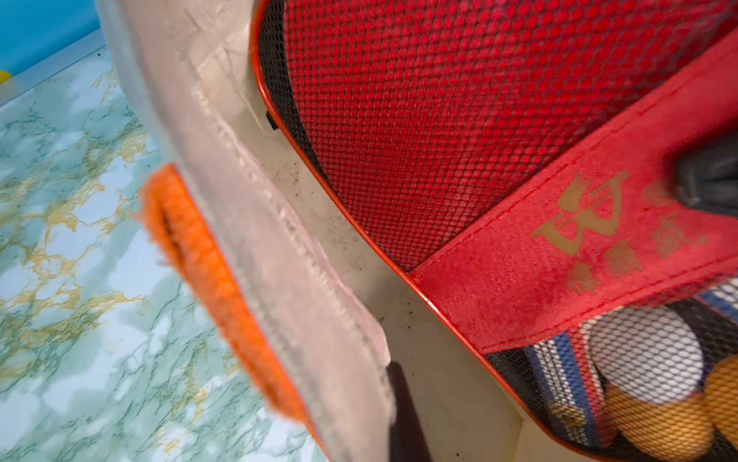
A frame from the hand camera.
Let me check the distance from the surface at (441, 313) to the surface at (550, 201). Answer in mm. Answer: 86
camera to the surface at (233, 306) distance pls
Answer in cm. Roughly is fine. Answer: 6
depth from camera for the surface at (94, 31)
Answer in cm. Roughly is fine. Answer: 33
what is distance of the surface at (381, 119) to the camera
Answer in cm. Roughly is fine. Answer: 12
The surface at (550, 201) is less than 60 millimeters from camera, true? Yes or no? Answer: no
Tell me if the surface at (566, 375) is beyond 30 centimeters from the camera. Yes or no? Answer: no
